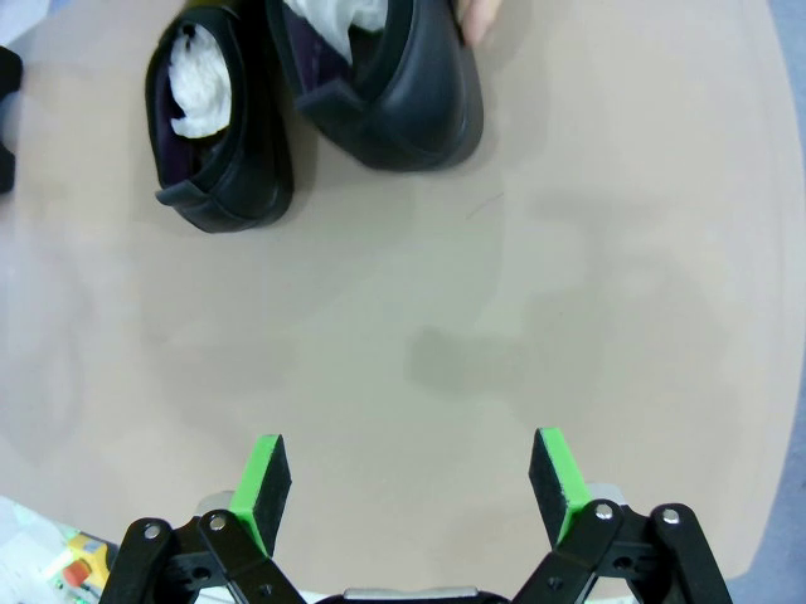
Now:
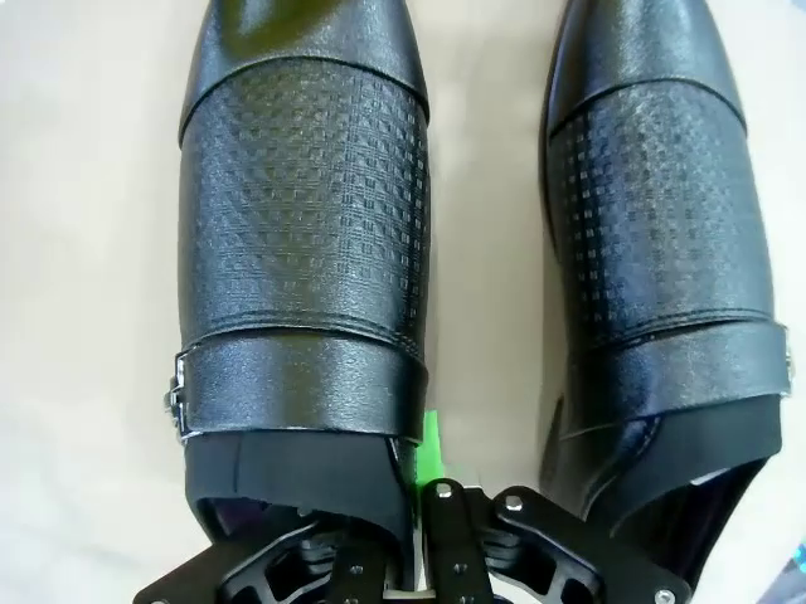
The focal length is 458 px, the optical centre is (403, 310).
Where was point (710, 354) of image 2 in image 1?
out of view
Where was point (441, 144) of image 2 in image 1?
out of view
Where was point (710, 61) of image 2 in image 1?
out of view
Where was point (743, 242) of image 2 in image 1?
out of view
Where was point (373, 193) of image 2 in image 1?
out of view
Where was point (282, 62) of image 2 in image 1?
out of view
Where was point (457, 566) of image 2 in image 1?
on the gripper
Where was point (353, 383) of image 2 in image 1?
out of view
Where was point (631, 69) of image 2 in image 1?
out of view
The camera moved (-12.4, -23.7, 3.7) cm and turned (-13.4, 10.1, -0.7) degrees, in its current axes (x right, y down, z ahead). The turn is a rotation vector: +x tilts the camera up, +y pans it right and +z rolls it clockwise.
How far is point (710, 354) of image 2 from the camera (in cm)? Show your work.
Match in image 1: out of view, so can't triangulate
Depth ≈ 10.3 cm
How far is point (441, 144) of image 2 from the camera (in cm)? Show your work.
Match in image 1: out of view, so can't triangulate
Depth ≈ 15.9 cm
